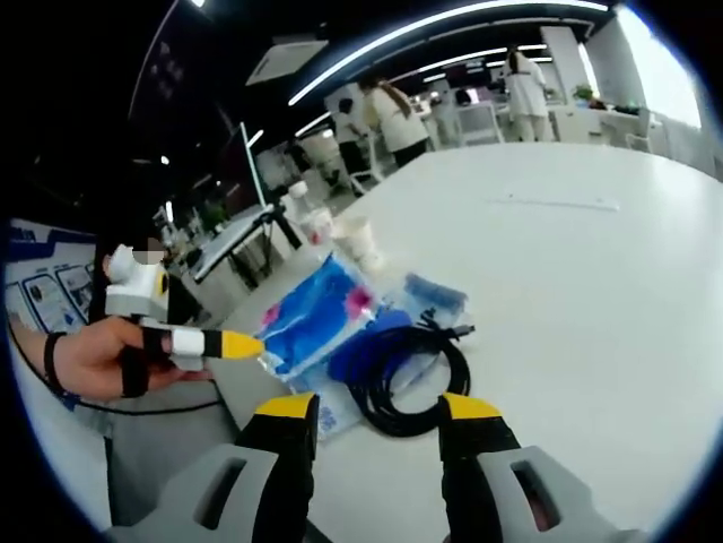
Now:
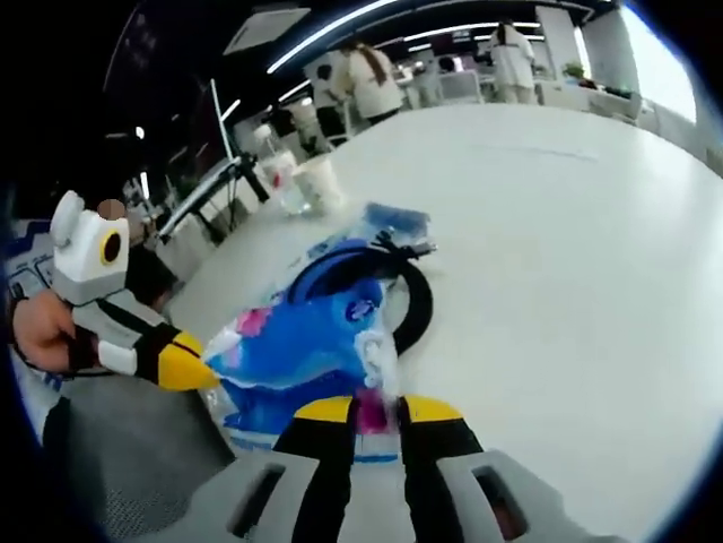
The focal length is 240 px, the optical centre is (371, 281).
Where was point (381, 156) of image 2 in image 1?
[412, 210]
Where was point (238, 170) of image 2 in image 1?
[271, 216]
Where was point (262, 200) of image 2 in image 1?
[295, 246]
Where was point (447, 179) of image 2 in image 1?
[479, 243]
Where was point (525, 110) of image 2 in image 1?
[543, 150]
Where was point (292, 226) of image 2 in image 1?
hidden
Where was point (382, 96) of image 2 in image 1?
[405, 130]
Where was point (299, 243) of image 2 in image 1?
hidden
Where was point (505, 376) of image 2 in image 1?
[523, 435]
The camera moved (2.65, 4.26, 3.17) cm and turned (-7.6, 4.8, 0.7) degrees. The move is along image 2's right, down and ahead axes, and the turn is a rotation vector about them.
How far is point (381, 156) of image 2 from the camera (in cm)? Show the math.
Same point in image 1: (412, 210)
Lens distortion: too large to triangulate
Depth ≈ 48.5 cm
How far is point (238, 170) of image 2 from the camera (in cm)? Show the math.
Same point in image 1: (271, 216)
Lens distortion: too large to triangulate
Depth ≈ 49.0 cm
